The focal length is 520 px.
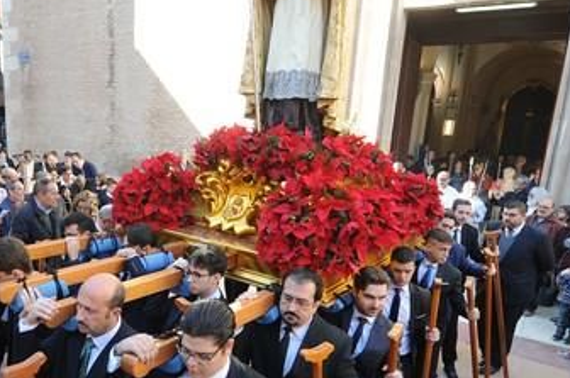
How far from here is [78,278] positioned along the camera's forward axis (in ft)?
10.3

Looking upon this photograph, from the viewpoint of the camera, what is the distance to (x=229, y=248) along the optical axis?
3.45 meters

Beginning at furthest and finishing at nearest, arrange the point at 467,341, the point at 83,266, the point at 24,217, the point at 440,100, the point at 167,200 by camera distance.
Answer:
the point at 440,100 → the point at 467,341 → the point at 24,217 → the point at 167,200 → the point at 83,266

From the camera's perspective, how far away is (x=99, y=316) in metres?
2.23

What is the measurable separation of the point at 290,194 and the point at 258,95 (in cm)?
172

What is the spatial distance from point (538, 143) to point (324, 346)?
1866cm

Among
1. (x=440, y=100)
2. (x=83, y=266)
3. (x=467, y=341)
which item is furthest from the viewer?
(x=440, y=100)

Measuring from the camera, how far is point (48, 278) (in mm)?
2866

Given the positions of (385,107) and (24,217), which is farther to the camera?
(385,107)

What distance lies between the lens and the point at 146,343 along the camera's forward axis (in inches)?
79.5

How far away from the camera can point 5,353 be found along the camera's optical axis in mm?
3567

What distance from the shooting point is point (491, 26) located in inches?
427

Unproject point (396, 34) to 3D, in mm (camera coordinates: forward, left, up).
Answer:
(10048, -1867, 2719)

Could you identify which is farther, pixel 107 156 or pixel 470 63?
pixel 470 63

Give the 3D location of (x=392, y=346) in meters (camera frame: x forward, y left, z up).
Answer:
(3.25, -0.63, -0.97)

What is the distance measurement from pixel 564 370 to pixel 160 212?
499 cm

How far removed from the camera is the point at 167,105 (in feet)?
43.2

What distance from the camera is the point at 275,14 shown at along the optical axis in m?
4.50

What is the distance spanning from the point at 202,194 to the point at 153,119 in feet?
33.6

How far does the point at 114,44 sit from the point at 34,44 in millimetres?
3480

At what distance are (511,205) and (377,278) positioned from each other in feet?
11.6

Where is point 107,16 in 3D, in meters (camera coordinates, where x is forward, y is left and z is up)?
(14.08, 4.97, 4.75)

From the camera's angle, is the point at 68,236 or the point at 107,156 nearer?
the point at 68,236
